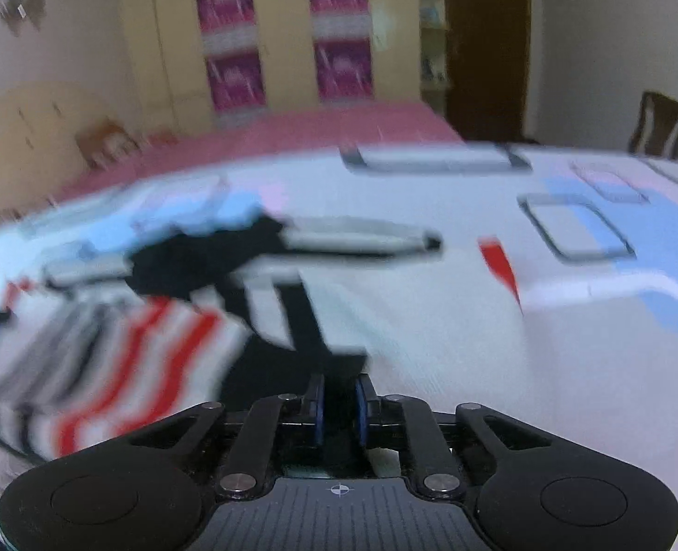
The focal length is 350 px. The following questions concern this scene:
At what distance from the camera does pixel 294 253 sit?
0.261 meters

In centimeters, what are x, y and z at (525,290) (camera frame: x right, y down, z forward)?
(13.1, 0.9, 22.0)

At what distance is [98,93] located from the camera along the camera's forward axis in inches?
60.46

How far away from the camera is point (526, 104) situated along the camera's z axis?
2.673 m

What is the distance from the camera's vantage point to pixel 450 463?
6.0 centimetres

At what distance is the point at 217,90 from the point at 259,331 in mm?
2480

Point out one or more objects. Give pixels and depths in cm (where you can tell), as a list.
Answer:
- wooden chair [661, 126]
- sweater [313, 349]: 18.0 cm

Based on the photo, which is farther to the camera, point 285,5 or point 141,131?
point 141,131

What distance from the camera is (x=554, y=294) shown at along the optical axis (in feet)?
0.699

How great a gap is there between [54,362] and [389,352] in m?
0.224

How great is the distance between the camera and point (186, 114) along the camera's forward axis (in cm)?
217.9

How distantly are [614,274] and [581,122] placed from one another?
2.783 meters

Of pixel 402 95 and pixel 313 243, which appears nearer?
pixel 313 243

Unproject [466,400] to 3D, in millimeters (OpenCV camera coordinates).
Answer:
(62, 60, 152)

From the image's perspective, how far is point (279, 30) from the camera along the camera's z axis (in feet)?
6.219

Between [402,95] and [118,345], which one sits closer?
[118,345]

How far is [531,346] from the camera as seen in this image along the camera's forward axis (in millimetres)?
180

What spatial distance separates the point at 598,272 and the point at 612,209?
0.486 feet
